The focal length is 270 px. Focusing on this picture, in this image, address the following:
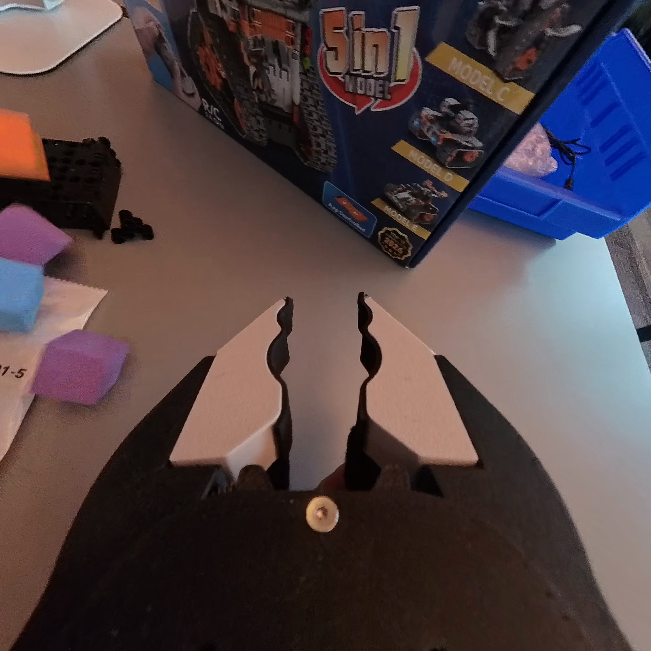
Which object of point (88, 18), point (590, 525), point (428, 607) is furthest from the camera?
point (88, 18)

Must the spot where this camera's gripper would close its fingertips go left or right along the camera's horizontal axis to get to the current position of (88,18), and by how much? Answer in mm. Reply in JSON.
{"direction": "left", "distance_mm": 246}

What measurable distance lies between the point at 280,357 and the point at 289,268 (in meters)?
0.123

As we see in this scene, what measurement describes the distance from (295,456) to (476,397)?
0.380 feet

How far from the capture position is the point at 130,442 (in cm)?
6.5

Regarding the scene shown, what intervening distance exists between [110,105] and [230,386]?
316 mm

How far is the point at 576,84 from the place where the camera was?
0.342m

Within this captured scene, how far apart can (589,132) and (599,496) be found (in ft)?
1.198

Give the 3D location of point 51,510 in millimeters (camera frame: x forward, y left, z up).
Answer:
(129, 130, -87)

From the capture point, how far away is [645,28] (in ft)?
6.716

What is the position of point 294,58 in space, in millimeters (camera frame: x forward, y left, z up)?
(161, 19, 158)

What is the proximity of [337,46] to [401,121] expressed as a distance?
49 mm

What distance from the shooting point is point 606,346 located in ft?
0.793

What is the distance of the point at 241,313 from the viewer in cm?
18.9

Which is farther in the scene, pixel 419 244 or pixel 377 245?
pixel 377 245

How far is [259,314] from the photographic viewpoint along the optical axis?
19.1 centimetres

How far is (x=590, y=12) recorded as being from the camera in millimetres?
89

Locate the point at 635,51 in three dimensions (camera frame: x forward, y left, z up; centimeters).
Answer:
(28.1, -31.9, 28.2)

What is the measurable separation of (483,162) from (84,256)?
24.9cm

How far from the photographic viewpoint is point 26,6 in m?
0.263

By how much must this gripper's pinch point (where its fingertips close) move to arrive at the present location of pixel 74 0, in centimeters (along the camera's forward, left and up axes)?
(13.7, 26.7, 33.0)

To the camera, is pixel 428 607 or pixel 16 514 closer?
pixel 428 607

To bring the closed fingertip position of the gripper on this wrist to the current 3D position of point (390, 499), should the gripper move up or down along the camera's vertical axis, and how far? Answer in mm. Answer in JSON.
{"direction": "down", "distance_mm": 48}

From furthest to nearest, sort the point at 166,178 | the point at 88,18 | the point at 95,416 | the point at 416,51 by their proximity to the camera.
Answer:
the point at 88,18 → the point at 166,178 → the point at 95,416 → the point at 416,51

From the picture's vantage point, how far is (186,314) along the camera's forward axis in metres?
0.181

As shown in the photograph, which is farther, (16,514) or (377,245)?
(377,245)

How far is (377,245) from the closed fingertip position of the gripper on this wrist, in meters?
0.106
